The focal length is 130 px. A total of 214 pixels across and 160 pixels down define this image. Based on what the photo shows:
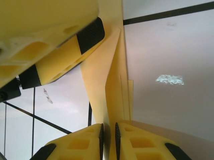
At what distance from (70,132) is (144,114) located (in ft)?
0.27

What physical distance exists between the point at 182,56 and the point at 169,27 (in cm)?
1.9

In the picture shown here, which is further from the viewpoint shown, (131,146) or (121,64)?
(121,64)

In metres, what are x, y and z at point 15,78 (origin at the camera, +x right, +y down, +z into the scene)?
(-0.071, -0.003, 0.102)

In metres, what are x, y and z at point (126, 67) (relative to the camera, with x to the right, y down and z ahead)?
(0.014, -0.010, 0.096)

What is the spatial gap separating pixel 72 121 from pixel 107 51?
0.256 feet

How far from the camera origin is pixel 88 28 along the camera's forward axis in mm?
92

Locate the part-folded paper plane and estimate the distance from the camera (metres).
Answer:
(104,76), 0.102 metres

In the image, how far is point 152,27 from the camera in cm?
8.5

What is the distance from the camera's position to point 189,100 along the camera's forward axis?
0.07 meters

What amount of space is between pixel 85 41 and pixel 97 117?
6.0 cm

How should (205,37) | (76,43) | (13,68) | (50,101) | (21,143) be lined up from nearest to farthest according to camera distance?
(13,68)
(205,37)
(76,43)
(50,101)
(21,143)

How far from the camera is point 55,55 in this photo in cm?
9.5

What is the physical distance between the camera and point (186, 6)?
74 mm

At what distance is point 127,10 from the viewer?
0.10 m

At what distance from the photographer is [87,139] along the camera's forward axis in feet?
0.23

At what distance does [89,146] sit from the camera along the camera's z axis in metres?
0.06

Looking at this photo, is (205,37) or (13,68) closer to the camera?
(13,68)
